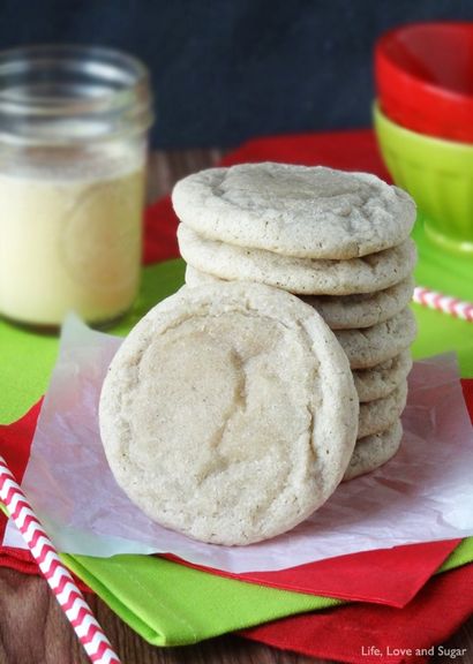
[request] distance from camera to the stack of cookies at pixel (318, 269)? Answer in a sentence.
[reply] The distance between the lens and the stack of cookies at pixel (318, 269) is 57.9 cm.
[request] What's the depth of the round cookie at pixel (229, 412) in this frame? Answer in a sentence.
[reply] The camera sees the round cookie at pixel (229, 412) at a depth of 57.4 cm.
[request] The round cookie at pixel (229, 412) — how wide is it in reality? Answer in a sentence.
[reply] The physical width of the round cookie at pixel (229, 412) comes out to 8.0 cm.
